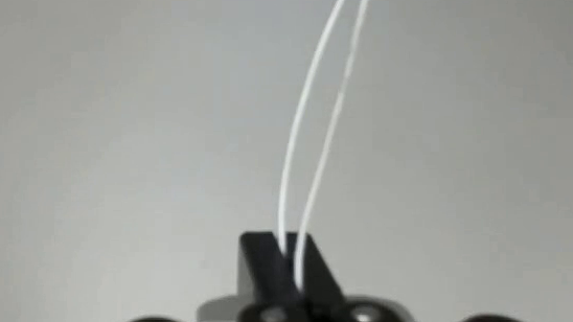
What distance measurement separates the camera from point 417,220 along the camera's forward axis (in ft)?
1.590

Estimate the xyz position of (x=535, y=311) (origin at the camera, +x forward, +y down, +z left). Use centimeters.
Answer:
(49.3, 9.0, -14.6)

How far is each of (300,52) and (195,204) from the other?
0.117m

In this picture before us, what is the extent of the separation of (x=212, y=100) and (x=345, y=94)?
0.083 metres

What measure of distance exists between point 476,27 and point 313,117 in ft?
0.399

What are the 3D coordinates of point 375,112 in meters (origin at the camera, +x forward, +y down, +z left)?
(0.491, -0.030, -0.053)

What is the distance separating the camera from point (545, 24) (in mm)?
528

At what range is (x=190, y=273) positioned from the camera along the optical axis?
0.444 m

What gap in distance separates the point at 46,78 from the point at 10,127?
37 millimetres

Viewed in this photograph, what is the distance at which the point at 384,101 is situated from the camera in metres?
0.494

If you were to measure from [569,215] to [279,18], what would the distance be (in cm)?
21.3

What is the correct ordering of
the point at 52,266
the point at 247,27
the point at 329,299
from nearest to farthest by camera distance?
1. the point at 329,299
2. the point at 52,266
3. the point at 247,27

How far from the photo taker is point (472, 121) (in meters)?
0.503

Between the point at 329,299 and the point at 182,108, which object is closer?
the point at 329,299

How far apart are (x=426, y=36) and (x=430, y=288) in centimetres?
15.7

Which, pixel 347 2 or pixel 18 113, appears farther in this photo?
pixel 347 2

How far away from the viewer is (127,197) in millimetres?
444

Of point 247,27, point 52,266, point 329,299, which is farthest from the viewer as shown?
point 247,27

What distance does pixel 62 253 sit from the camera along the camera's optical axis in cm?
42.7

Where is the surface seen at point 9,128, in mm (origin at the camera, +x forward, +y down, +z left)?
(434, -20, 163)

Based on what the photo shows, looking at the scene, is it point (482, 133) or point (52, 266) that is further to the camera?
point (482, 133)

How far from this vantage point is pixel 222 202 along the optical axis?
0.458 meters

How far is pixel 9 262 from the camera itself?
0.418 metres
